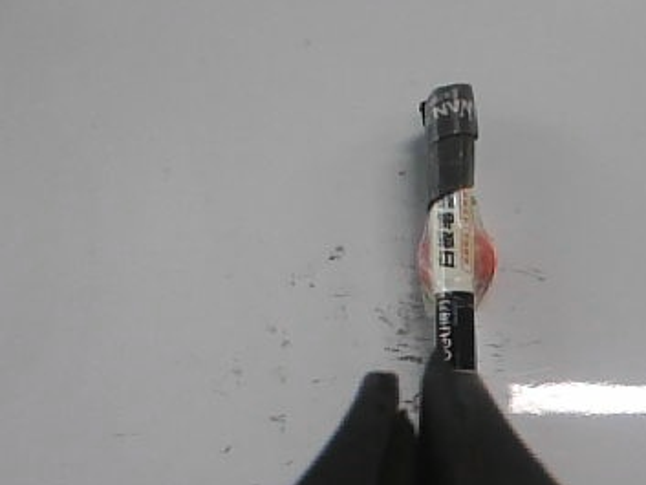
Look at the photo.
Query: Distance from camera to pixel 635,216: does it exceed 77 centimeters?
Result: No.
Query: Estimate the real-world distance between pixel 233,330 and pixel 92,330.
Result: 5.4 centimeters.
Query: Determine the distance from pixel 540,74 to pixel 635,216.
Result: 7.0 centimeters.
Query: From where this photo was taken, how far away is pixel 92,330?
Result: 35.9 centimeters.
